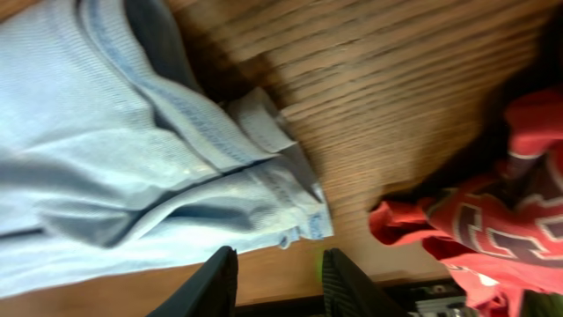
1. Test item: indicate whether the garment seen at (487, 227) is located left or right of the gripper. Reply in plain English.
To center on the garment seen at (487, 227), the arm must translate right.
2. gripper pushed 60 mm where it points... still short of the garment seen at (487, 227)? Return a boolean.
False
